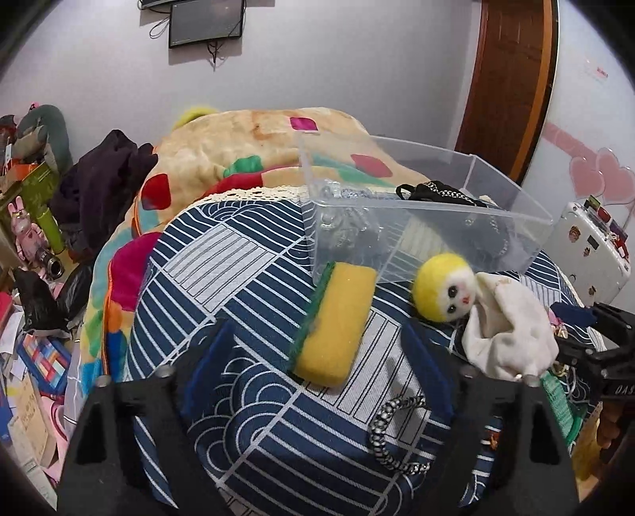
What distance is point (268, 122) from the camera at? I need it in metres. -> 0.621
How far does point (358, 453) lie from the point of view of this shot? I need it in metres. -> 0.097
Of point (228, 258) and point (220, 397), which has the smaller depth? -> point (220, 397)
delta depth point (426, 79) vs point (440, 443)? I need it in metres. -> 1.323
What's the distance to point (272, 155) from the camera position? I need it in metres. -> 0.515
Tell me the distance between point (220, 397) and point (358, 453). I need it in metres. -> 0.082
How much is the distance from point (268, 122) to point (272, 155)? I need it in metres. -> 0.193
